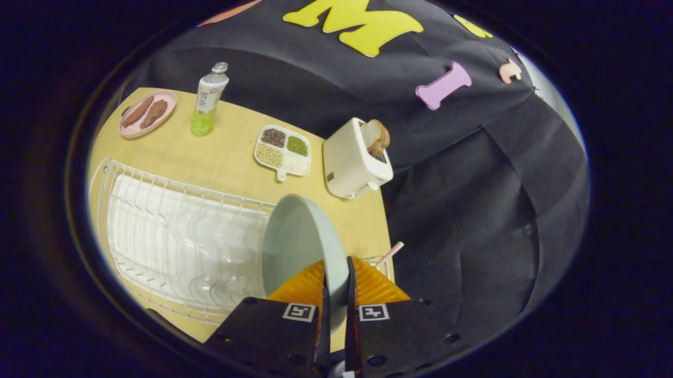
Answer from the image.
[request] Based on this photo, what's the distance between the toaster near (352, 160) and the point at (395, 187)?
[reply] 65.6 cm
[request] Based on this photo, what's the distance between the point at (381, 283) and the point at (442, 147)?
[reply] 97.5 cm
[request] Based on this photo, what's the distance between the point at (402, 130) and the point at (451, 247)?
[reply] 67.1 cm
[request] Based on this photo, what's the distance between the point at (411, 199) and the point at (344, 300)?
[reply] 90.0 cm
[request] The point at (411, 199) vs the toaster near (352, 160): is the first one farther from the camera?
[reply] Yes
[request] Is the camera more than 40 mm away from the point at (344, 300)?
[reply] Yes
